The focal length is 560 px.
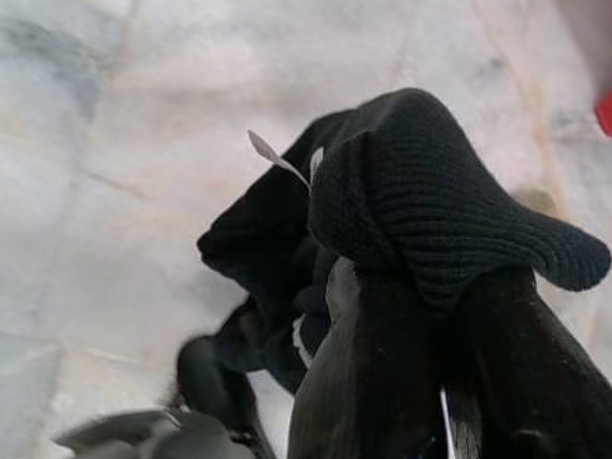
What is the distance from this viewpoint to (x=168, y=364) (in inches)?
25.15

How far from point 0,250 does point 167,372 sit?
9.17 inches

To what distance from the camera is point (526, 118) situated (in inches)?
28.18

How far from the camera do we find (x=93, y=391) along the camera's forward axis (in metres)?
0.631

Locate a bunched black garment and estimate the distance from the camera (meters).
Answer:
[443,204], 0.076 meters

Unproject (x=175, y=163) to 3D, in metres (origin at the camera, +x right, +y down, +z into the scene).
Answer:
(-0.154, -0.078, 0.668)

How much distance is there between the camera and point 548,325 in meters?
0.064

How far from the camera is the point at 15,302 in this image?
636 millimetres

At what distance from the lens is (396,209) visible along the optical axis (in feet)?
0.254

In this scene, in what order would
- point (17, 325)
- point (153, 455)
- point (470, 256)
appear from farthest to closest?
point (17, 325) → point (153, 455) → point (470, 256)

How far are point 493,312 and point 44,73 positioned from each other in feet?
2.341

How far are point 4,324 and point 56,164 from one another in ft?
0.619

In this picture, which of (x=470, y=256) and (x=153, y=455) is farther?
(x=153, y=455)

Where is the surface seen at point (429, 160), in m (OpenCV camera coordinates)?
(0.018, -0.010, 0.081)

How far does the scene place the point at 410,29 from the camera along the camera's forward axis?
716 mm

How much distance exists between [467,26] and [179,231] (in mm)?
457

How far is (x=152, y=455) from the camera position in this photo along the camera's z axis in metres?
0.262

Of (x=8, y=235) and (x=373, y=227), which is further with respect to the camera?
(x=8, y=235)
